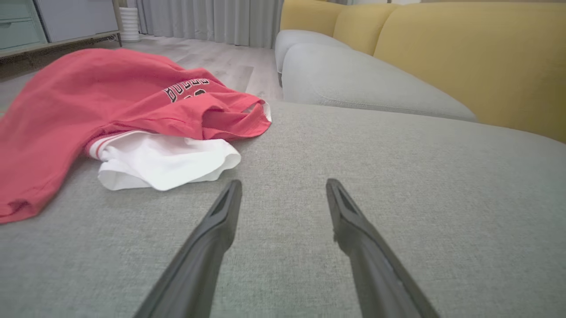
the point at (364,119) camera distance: 36cm
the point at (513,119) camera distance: 62cm
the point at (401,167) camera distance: 25cm
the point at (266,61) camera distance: 254cm
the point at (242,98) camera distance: 29cm
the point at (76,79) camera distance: 21cm
